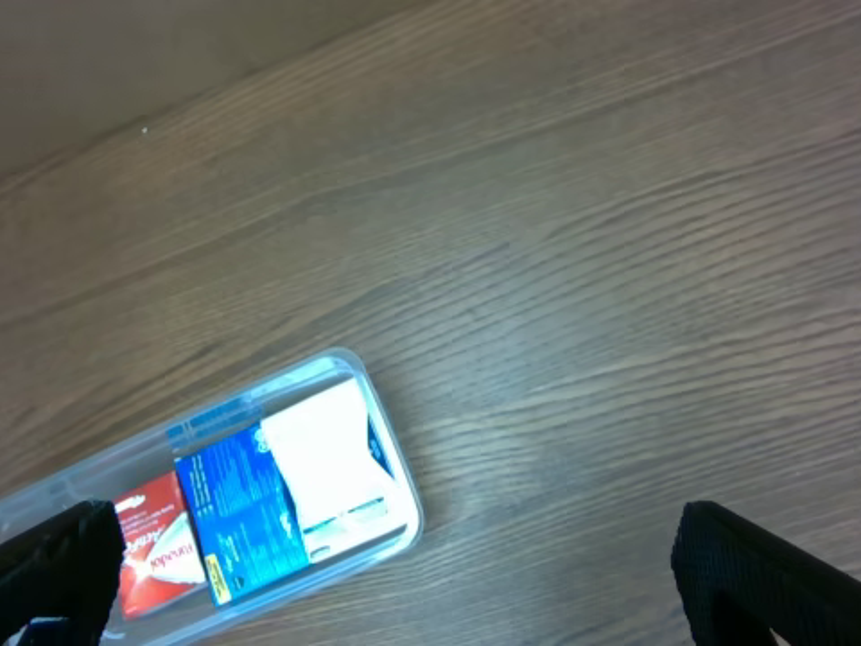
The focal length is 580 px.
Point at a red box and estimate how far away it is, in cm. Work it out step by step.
Location: (162, 575)
Opposite edges: (134, 490), (167, 604)
Size in pixels = √((167 - 134)² + (604 - 490)²) = 119 px
Physical size ≈ 8.9 cm
Distance = focal length · physical size / size in pixels = 580 · 8.9 / 119 = 43.4 cm
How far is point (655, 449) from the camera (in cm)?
41.2
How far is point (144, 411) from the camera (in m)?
0.508
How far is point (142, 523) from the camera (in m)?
0.448
